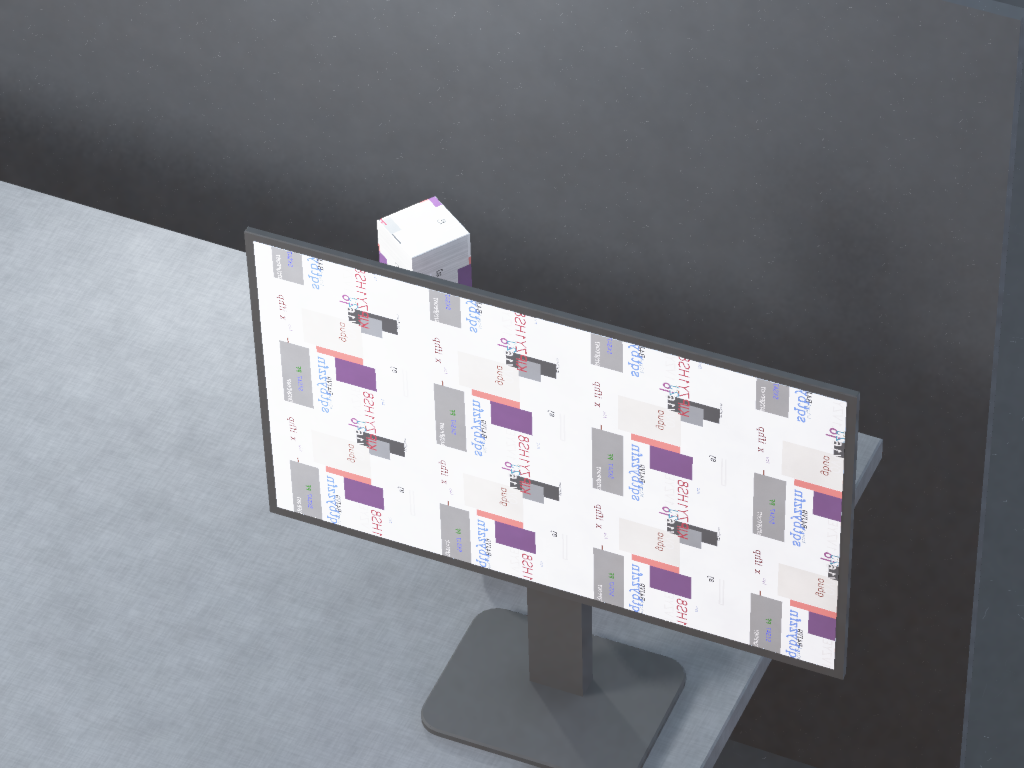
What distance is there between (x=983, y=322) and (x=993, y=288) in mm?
54

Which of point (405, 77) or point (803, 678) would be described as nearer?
point (405, 77)

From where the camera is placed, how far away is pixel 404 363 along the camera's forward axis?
361.0 cm

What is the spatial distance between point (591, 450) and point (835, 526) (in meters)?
0.23

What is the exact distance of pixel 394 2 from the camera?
14.643 ft

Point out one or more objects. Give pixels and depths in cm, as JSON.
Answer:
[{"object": "monitor", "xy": [556, 489], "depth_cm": 364.0}]

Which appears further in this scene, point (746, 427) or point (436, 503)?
point (436, 503)

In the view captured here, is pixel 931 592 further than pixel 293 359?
Yes

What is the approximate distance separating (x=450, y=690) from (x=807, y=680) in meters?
1.15

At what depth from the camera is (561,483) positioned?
11.914 feet

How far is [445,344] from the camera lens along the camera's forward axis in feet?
11.72

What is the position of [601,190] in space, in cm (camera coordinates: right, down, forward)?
(10.0, -21.6, 451.8)

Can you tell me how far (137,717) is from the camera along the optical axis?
3.84 metres

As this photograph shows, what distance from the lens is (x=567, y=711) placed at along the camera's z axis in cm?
382.3

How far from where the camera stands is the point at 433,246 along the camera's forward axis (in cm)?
403.3

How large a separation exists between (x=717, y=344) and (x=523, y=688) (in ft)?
2.81

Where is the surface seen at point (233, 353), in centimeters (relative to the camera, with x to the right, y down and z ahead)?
(-29.0, -3.2, 420.6)

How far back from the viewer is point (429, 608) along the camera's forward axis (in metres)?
3.94
